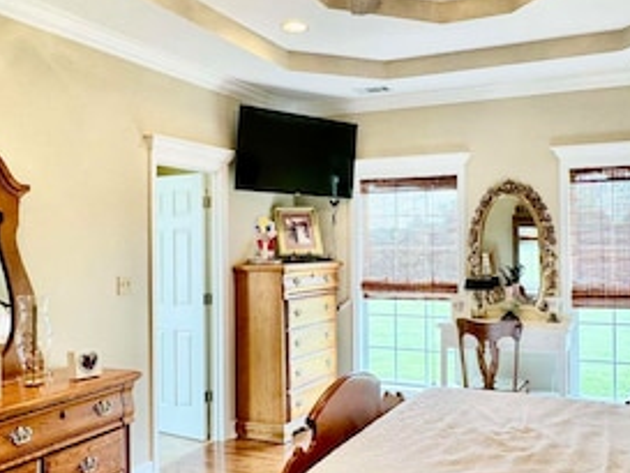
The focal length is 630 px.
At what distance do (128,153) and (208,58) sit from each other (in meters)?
0.81

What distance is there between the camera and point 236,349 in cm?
497

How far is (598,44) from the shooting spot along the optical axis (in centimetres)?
403

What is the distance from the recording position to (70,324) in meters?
3.57

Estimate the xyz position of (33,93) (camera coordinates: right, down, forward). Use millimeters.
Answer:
(-1448, -739, 3366)

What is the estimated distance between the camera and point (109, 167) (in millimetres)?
3846

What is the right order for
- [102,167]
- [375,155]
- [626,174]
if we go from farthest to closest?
[375,155] > [626,174] > [102,167]

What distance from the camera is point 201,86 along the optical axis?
4.59 m

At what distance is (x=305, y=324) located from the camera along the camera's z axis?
505cm

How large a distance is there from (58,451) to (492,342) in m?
2.82

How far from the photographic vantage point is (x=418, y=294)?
17.4 ft

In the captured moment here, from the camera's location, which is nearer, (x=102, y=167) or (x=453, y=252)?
(x=102, y=167)

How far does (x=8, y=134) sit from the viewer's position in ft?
10.7

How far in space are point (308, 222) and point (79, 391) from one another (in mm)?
2848

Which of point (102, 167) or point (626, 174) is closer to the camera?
point (102, 167)

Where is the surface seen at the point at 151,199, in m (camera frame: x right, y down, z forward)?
(-1.04, -0.23, 4.12)

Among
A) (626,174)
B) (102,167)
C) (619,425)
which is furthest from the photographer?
(626,174)

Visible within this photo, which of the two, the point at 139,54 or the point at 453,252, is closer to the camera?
the point at 139,54

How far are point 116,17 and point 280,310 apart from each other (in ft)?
7.64

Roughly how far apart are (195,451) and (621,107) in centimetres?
402

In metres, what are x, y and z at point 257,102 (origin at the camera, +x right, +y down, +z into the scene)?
(-0.45, -1.08, 5.14)

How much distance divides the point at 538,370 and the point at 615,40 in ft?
8.15

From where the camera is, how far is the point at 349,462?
2111 mm
